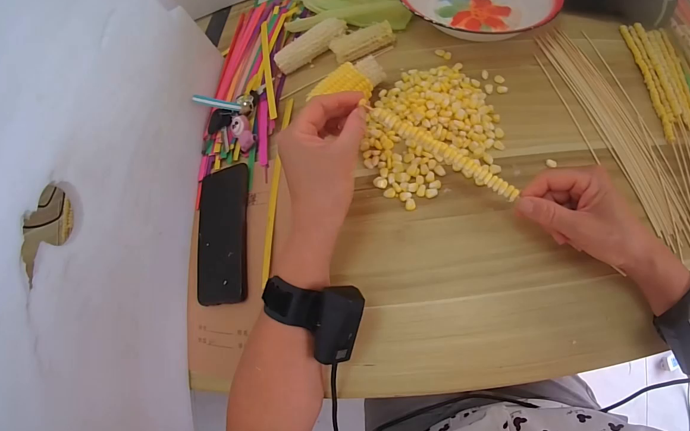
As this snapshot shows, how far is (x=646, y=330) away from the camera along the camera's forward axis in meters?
0.251

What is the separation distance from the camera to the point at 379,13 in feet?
1.443

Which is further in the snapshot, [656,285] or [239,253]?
[239,253]

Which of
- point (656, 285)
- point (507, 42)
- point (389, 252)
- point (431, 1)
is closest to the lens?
point (656, 285)

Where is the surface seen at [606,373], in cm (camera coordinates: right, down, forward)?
(74.0, 47.0, 78.9)

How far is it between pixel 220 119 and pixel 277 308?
0.267m

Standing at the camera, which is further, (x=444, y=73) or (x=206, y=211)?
(x=206, y=211)

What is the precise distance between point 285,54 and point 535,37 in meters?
0.324

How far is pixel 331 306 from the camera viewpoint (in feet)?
0.955

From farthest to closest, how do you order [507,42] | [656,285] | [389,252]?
[507,42] > [389,252] > [656,285]

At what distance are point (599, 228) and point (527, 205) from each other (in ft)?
0.212

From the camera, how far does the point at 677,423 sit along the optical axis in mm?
625

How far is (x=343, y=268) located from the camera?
365 millimetres

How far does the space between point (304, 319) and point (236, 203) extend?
0.568 ft

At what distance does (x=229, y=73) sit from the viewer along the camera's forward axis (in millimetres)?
483

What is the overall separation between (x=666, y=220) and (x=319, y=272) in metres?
0.359

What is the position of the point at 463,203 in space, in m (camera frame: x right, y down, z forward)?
(0.117, -0.013, 0.350)

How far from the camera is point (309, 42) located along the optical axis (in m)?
0.441

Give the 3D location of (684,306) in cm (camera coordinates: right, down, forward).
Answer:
(25.8, 7.0, 18.4)

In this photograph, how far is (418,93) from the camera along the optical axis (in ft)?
1.250

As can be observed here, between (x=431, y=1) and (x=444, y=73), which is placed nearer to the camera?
(x=444, y=73)

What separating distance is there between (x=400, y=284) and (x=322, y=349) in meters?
0.099

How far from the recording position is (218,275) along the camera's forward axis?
15.49 inches
